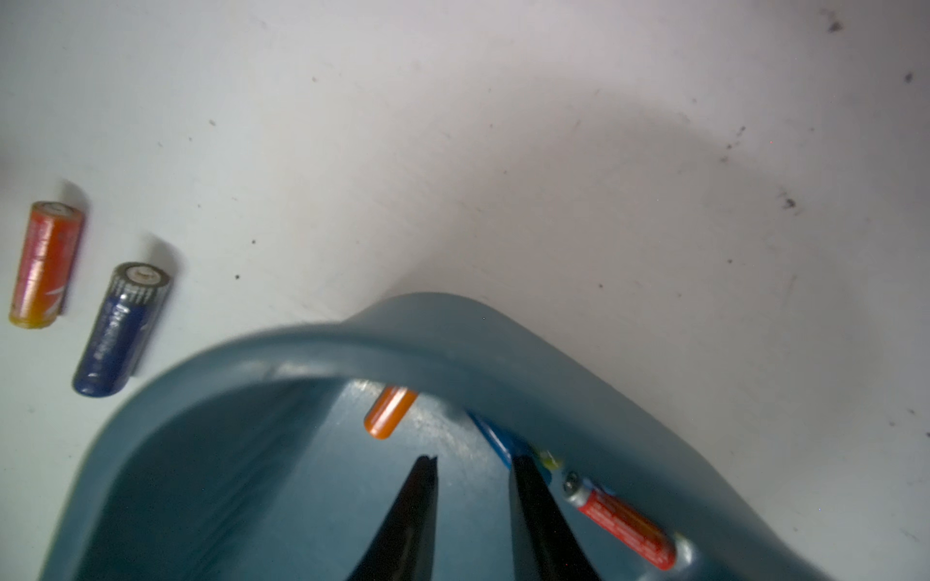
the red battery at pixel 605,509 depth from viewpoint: 10.3 cm
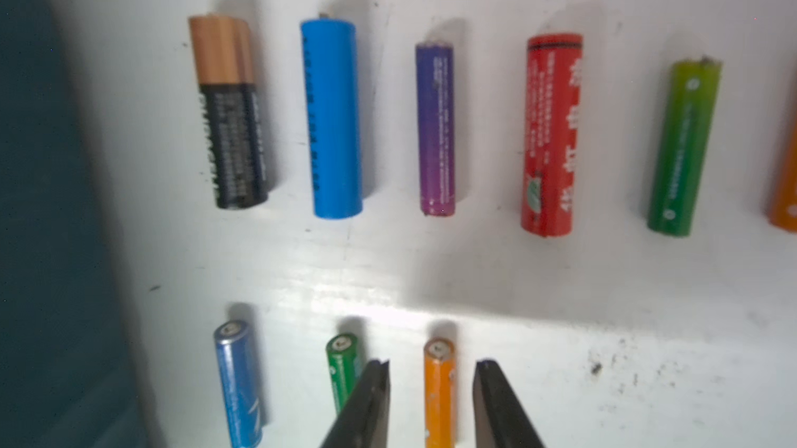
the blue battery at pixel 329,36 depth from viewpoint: 8.7 cm
